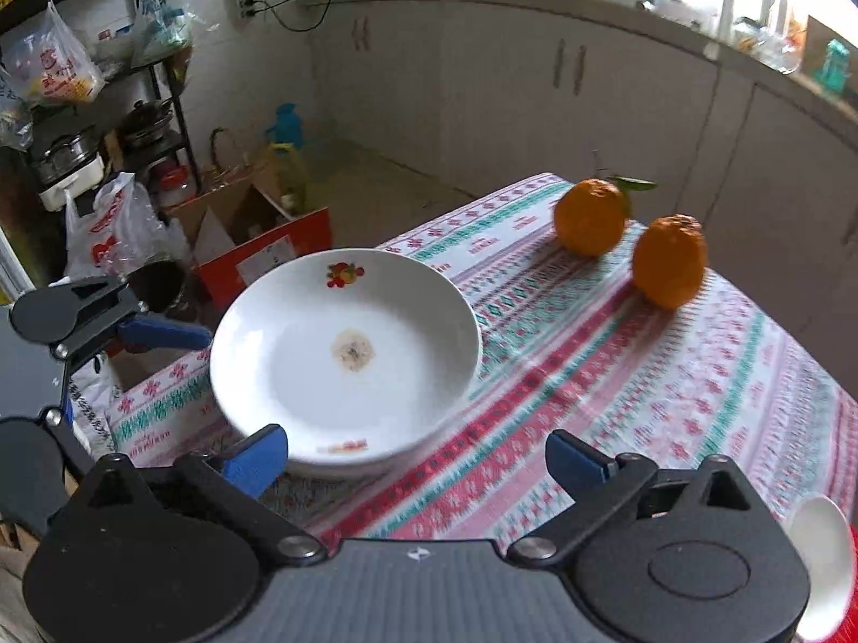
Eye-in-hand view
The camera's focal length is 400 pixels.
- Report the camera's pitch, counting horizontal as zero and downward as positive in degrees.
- 47 deg.
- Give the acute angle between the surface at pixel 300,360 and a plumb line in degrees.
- 85 deg.
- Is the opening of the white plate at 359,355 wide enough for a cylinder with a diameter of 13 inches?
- Nope.
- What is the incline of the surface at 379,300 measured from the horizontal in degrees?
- 41 deg.
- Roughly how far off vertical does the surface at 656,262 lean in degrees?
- 10 deg.
